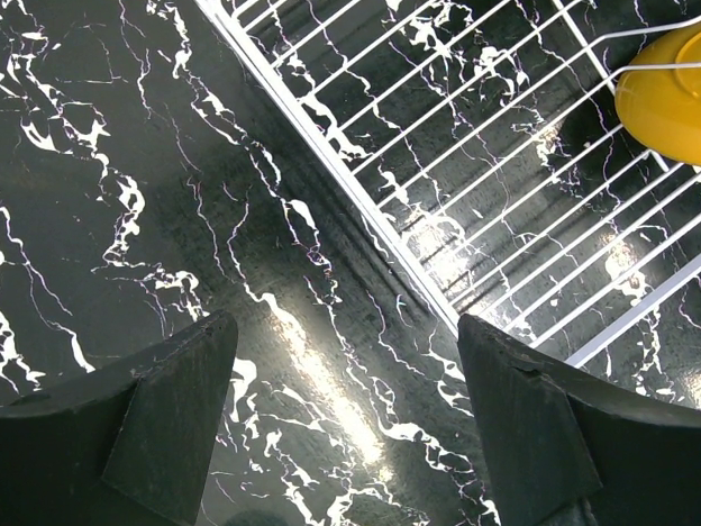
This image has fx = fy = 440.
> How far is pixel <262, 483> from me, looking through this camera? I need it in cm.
34.2 centimeters.
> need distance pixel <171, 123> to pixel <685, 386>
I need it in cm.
About 46.1 centimeters apart.
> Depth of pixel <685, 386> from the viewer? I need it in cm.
Maybe 36.0 centimeters.
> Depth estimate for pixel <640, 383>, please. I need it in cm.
Around 35.7 centimeters.
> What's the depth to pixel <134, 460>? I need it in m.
About 0.078 meters.
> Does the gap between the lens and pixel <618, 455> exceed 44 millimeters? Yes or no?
Yes.
